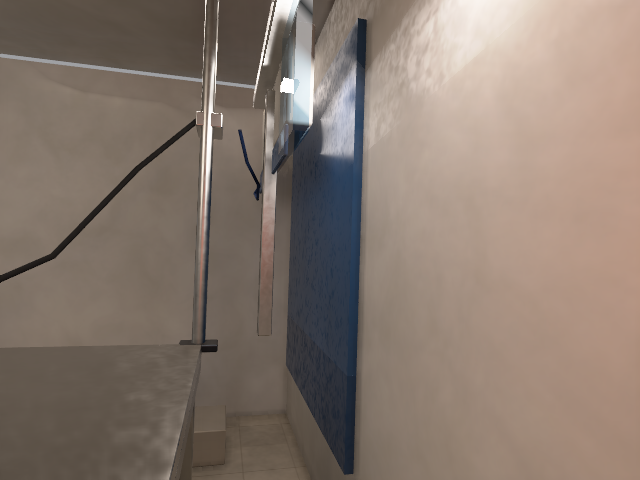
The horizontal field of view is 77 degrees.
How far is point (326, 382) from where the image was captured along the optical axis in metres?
1.97

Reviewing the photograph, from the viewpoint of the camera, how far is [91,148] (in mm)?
3063

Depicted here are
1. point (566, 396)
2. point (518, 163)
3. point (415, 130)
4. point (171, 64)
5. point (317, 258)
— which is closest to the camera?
point (566, 396)

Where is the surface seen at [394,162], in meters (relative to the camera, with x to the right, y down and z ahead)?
(0.256, -0.266, 1.381)

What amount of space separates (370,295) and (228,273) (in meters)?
1.96

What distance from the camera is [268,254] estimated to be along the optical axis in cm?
234.0

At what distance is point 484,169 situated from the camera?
0.90 metres

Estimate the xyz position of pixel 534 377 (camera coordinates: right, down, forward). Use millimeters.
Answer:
(390, 250, 731)

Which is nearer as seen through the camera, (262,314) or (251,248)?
(262,314)

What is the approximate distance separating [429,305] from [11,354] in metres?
1.82

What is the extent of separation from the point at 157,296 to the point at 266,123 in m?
1.68

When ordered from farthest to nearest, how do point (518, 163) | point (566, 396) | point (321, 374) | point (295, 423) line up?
point (295, 423), point (321, 374), point (518, 163), point (566, 396)

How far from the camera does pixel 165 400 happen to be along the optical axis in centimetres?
130.4

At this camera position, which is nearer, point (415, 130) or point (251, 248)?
point (415, 130)

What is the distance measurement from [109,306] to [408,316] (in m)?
2.64

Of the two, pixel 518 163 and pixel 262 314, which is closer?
pixel 518 163

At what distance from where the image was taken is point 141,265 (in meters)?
3.13

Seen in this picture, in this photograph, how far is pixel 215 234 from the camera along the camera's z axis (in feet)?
10.70

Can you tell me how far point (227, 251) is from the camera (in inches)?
129.16

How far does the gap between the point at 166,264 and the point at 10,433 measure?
218.5 centimetres

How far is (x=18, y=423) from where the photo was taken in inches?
43.47

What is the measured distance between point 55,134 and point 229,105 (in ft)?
4.29

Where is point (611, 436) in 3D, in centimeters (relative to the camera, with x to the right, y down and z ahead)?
(42.3, 28.5, 58.4)
